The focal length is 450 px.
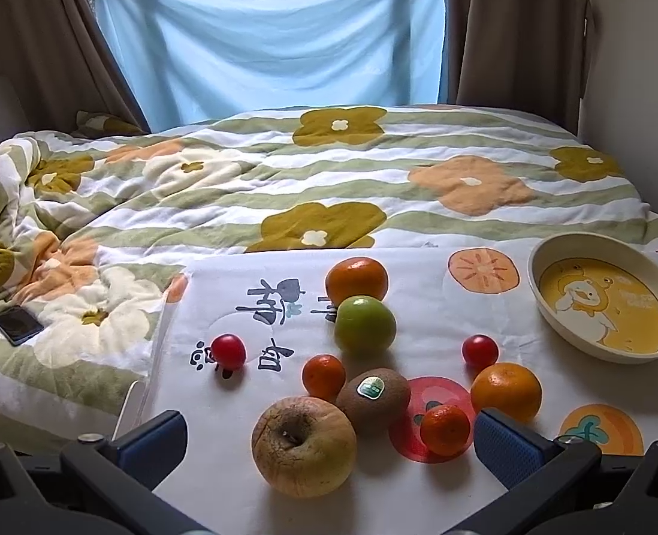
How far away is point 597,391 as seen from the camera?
1.156ft

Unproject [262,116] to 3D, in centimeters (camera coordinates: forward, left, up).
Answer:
(139.8, 21.7, 49.8)

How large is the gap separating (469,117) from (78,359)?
123.4 centimetres

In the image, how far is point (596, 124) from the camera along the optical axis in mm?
1362

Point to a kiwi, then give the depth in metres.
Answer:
(373, 399), 0.328 metres

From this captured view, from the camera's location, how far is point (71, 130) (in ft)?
5.173

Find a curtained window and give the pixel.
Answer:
(272, 29)

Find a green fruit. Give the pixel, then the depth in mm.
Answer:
(365, 322), 385 mm

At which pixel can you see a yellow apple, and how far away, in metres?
(303,446), 0.280 metres

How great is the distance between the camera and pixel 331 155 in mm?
1177

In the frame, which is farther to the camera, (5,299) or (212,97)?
(212,97)

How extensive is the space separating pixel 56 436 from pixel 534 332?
73.1 cm

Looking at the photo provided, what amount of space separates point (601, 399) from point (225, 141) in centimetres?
121.3

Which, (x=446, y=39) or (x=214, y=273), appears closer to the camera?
(x=214, y=273)

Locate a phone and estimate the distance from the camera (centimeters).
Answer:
(17,324), 75.1 centimeters

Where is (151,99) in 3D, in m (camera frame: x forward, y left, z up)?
(1.646, 0.719, 0.701)

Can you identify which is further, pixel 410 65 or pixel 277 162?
pixel 410 65

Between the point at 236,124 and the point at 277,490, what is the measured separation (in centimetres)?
125.9

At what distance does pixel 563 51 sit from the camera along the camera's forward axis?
1362 mm

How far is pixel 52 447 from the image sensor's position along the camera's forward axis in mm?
617

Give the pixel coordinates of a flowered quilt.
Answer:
(277, 185)

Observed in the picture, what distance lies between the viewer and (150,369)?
39.0cm

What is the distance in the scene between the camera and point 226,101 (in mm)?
1673
